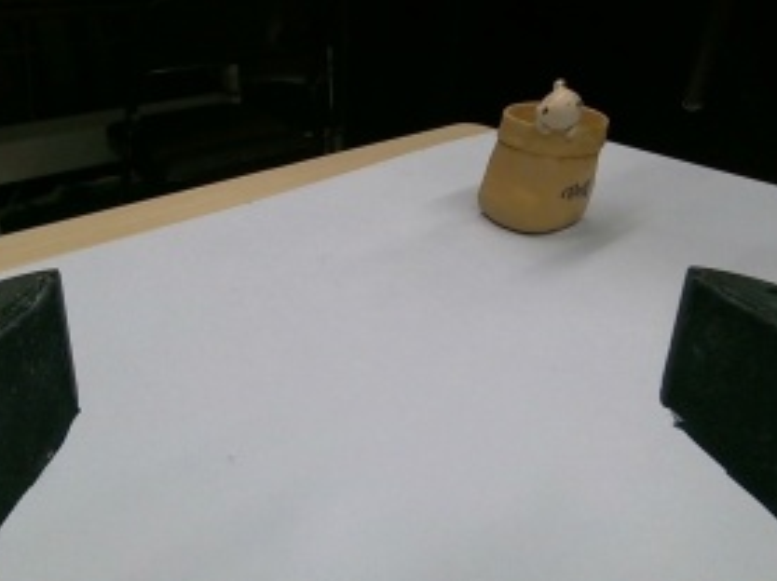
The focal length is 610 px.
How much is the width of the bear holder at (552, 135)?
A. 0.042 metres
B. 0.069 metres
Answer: B
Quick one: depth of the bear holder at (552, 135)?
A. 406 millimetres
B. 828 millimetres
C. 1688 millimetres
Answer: A
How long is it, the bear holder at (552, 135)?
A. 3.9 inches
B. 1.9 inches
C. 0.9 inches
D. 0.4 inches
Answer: A
